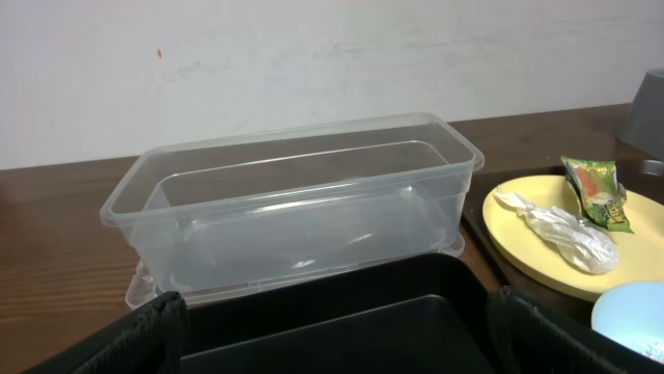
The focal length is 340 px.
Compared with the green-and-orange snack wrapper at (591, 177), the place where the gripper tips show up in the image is lower.
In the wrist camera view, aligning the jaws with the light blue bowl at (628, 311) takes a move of 20.0 centimetres to the right and 10.3 centimetres down.
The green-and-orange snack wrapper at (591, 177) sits 39.9 centimetres from the gripper's fingertips.
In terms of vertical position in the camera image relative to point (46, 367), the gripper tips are further up.
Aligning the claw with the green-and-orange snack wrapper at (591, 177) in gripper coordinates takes 28.5 centimetres to the right and 8.0 centimetres down.
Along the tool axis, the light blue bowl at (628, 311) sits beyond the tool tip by 9.7 centimetres.
